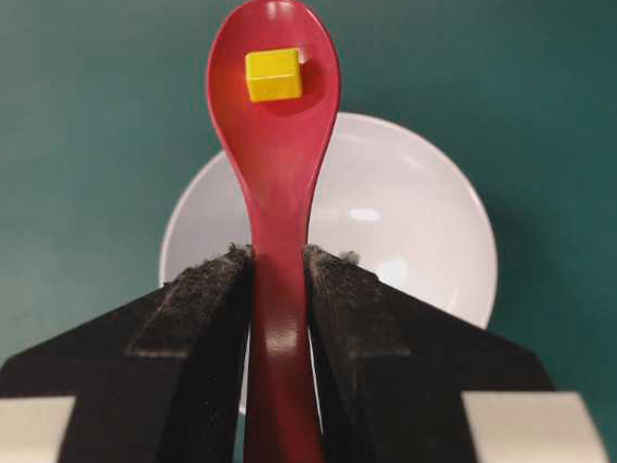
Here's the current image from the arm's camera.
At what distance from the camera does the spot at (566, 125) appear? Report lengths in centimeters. 41.4
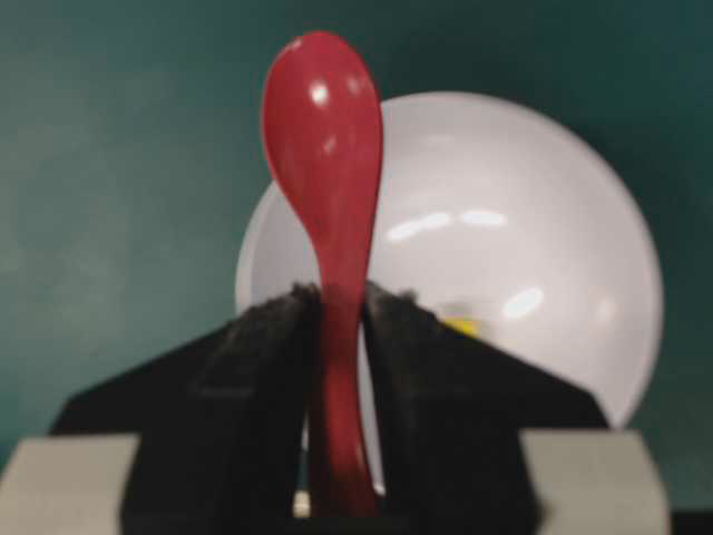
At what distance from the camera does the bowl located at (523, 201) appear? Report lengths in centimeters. 30.3
